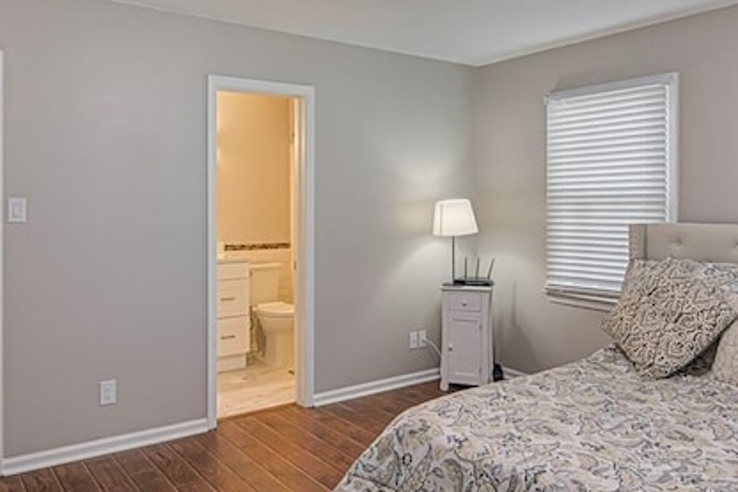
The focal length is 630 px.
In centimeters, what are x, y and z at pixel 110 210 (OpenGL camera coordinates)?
(-139, 19, -338)

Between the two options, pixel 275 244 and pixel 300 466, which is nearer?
pixel 300 466

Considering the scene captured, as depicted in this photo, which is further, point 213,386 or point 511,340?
point 511,340

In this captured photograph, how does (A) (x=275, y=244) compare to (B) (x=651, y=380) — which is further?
(A) (x=275, y=244)

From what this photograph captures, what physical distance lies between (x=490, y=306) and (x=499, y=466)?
2.49 meters

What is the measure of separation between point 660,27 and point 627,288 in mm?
1637

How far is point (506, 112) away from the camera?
4778 millimetres

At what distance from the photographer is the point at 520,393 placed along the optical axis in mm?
2609

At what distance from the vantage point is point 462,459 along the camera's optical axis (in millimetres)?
2123

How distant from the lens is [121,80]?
3.35 m

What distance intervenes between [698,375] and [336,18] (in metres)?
2.64

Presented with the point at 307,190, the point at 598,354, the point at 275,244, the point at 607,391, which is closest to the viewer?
the point at 607,391

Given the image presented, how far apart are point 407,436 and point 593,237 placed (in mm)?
2449

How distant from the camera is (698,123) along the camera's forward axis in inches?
143

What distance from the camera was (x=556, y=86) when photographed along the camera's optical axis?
4.40 m

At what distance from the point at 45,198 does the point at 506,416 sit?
2443mm

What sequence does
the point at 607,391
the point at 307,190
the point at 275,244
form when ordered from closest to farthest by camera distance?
the point at 607,391 < the point at 307,190 < the point at 275,244

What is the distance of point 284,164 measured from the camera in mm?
5982

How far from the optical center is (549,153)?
447 cm

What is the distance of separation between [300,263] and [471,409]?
2.02 m

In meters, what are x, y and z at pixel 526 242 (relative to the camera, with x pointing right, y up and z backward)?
(1.15, 0.03, -4.70)

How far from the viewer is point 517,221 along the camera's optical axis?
476 centimetres

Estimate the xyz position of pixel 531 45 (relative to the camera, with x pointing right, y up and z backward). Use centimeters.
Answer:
(113, 140, -434)
